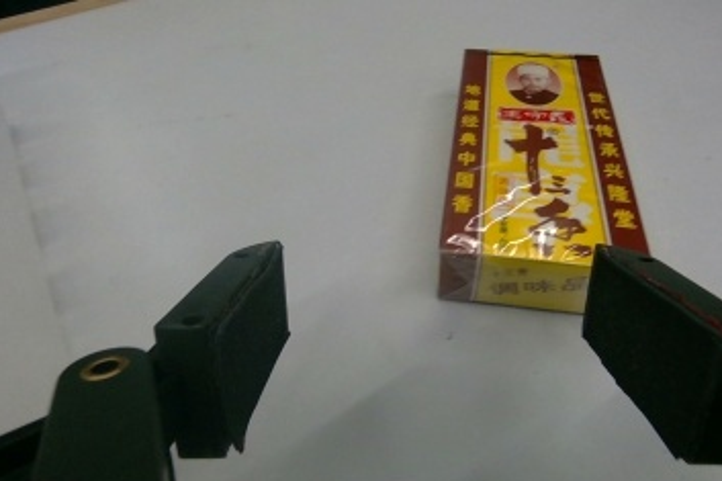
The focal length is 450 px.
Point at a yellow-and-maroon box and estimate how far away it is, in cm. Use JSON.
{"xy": [540, 199], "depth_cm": 13.5}
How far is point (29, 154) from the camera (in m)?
0.200
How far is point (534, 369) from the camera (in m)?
0.126
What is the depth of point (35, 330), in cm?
14.0
